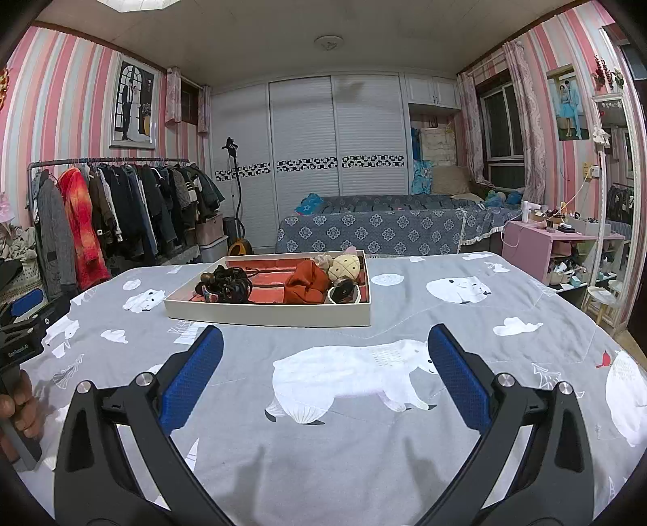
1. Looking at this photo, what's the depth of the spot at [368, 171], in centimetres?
Looks like 340.8 centimetres.
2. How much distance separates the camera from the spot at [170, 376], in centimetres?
Close to 6.5 centimetres.
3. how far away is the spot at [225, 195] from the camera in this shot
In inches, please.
The depth is 140.8 inches.
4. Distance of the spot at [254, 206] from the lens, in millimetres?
It's 3610 millimetres away.
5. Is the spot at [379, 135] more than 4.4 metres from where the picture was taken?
no
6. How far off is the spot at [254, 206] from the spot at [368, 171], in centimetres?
That's roughly 175.9 centimetres.
